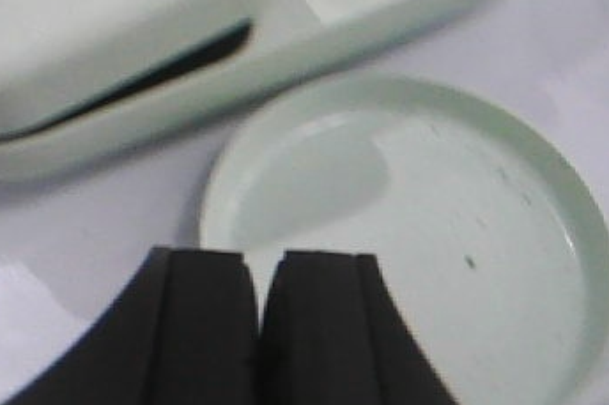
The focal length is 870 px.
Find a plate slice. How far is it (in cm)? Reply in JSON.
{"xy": [411, 172], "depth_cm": 42.9}
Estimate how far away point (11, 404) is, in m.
0.078
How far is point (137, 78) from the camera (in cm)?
38.6
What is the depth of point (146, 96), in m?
0.384
